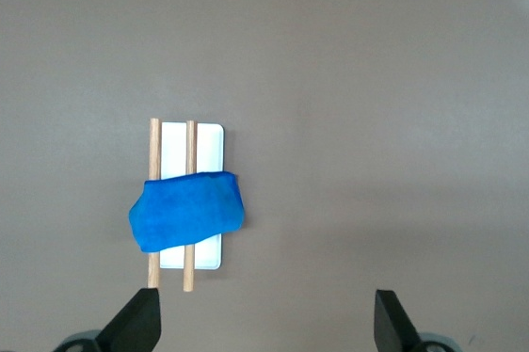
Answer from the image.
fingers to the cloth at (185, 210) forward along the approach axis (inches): 12.9
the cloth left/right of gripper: left
